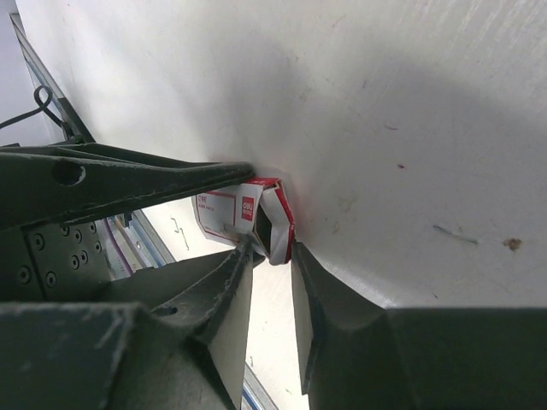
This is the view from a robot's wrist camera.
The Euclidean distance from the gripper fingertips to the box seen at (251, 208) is 19mm.
